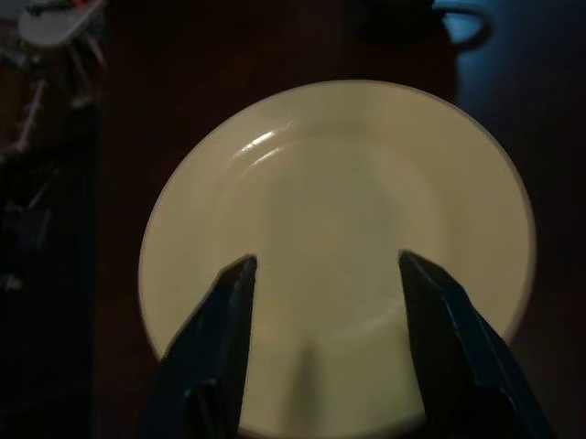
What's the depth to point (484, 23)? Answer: Looks like 258 mm.
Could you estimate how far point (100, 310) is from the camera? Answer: About 235 mm.
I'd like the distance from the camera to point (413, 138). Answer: I'd say 217 mm.
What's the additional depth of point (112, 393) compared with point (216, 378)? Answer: Around 145 mm deeper.
